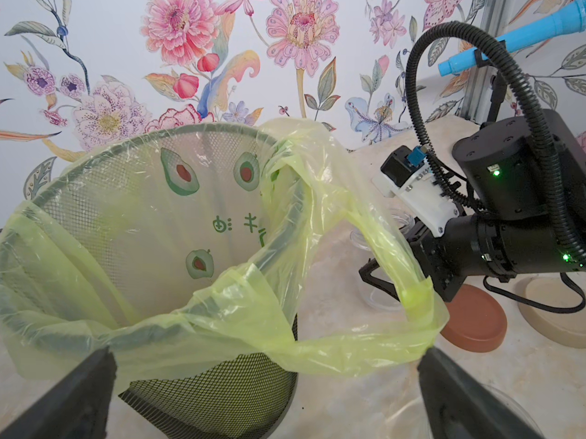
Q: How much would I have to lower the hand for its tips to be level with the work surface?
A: I'd estimate 12 inches.
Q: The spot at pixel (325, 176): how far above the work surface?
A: Its height is 10 inches.
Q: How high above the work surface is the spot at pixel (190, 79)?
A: It's 10 inches up.
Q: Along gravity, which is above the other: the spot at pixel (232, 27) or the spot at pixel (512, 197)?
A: The spot at pixel (232, 27) is higher.
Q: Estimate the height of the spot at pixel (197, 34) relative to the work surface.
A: Its height is 12 inches.
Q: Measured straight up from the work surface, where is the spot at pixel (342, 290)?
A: It's 0 inches up.
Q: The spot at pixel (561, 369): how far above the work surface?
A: It's 0 inches up.
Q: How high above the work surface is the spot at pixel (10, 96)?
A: Its height is 11 inches.
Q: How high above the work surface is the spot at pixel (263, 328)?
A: Its height is 10 inches.
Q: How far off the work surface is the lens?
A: The camera is at 16 inches.
